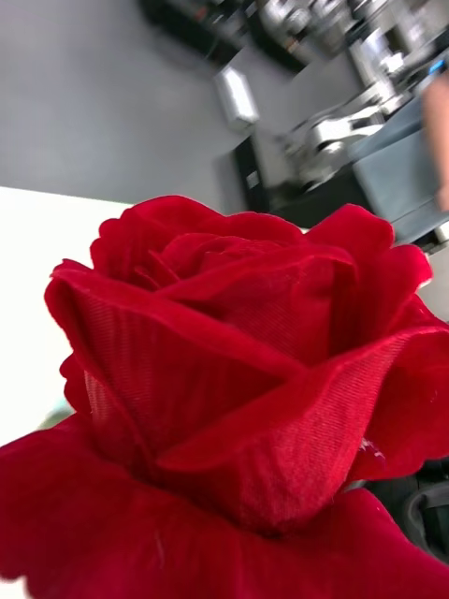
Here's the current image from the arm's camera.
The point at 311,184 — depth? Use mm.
~2192 millimeters.
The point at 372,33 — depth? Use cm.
~173.1 centimeters.
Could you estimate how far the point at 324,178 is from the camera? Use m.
~2.144 meters.
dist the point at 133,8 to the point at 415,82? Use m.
~1.623 meters.
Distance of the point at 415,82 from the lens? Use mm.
~1809 millimeters.
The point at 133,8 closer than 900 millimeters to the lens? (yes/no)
No.
